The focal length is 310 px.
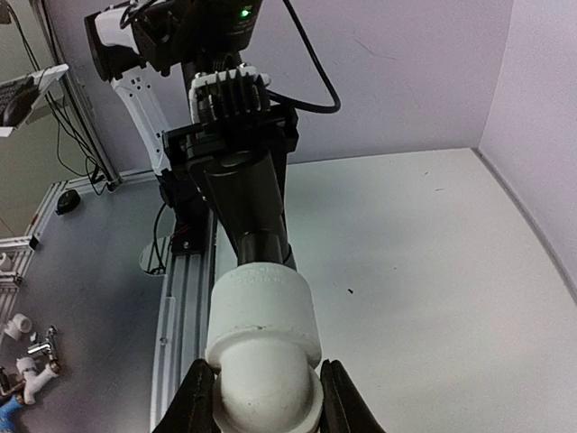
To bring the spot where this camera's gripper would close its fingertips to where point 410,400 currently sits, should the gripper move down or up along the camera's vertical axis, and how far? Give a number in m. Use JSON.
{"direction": "down", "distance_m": 0.218}

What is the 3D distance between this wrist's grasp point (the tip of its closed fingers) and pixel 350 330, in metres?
0.408

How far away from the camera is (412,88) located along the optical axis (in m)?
0.663

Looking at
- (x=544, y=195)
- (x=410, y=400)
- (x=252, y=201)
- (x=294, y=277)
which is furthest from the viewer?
(x=544, y=195)

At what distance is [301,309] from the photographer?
0.303 ft

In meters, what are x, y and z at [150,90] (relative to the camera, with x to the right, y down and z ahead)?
(-0.221, -0.212, 0.460)

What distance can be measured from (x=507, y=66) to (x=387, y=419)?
0.826m

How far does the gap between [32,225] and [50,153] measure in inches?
21.57

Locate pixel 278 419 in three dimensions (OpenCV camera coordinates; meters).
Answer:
(-0.001, 0.050, 0.066)

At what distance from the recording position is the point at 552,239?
20.88 inches

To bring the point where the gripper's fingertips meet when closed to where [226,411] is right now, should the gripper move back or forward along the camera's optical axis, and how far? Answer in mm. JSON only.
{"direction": "back", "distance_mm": 25}

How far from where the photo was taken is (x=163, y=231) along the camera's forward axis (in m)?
0.636

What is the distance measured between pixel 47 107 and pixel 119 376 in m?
0.639

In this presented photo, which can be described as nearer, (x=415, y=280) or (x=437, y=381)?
(x=437, y=381)

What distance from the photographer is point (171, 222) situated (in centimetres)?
65.5

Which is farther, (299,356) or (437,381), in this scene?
(437,381)

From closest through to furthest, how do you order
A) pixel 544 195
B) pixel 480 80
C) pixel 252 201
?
pixel 252 201 → pixel 544 195 → pixel 480 80

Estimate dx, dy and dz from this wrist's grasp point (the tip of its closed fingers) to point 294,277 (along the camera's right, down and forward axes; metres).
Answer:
(0.002, -0.031, 0.009)

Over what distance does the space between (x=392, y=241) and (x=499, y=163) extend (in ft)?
1.477

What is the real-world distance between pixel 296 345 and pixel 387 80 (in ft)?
2.319

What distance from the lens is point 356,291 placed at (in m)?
0.514

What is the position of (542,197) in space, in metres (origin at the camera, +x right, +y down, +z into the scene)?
(0.617, -0.048, 0.556)

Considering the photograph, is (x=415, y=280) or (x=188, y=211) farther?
(x=188, y=211)

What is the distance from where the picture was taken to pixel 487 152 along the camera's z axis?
0.756 metres

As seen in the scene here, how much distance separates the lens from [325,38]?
1.874ft

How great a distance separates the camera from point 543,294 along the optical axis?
1.464ft

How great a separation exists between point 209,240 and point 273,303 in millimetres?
544
